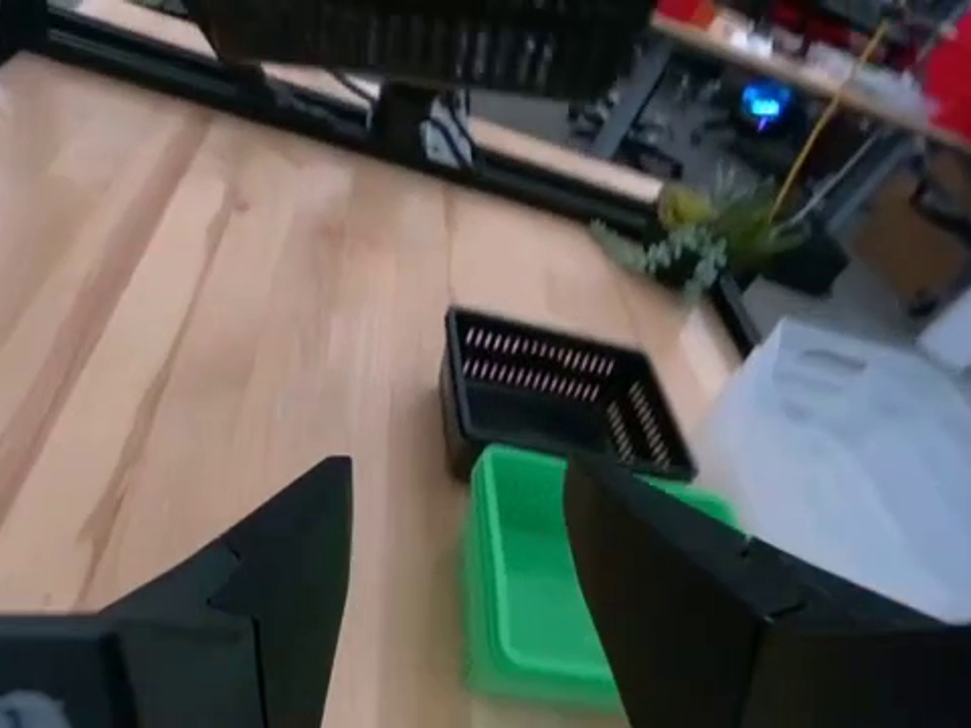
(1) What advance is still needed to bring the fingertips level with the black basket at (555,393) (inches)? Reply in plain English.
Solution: Depth-wise, along the approach, the black basket at (555,393) lies in front of the fingers by 13.7 inches.
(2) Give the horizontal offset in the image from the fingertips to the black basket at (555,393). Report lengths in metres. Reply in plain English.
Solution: To be in line with the black basket at (555,393), the fingertips should slide 0.107 metres to the right.
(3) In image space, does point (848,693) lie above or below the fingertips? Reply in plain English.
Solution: In the image, point (848,693) is below the fingertips.
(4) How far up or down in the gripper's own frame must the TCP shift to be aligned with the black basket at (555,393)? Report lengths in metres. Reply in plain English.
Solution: For the arm to point straight at the black basket at (555,393), its up/down shift in the gripper frame is 0.131 metres down.
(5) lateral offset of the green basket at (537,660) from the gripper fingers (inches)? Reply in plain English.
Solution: With respect to the gripper tips, the lateral displacement of the green basket at (537,660) is 1.9 inches to the right.
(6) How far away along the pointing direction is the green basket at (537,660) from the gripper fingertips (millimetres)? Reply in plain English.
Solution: For the fingertips to be even with the green basket at (537,660), the arm must advance 112 millimetres.
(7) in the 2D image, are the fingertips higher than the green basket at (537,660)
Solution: Yes.
